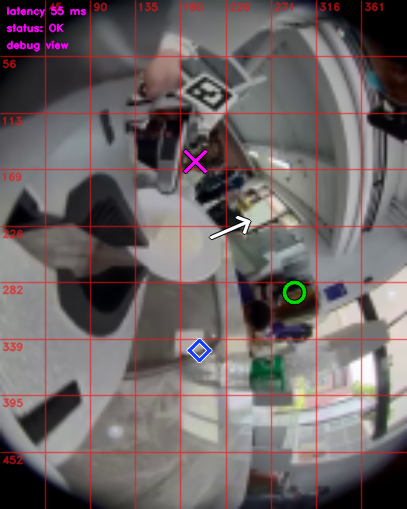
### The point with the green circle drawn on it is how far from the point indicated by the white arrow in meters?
roughly 3.19 m

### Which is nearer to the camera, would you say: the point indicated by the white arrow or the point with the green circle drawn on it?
the point with the green circle drawn on it

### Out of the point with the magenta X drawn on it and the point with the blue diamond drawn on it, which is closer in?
the point with the blue diamond drawn on it

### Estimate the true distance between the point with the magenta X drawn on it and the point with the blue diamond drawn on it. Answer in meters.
roughly 2.31 m

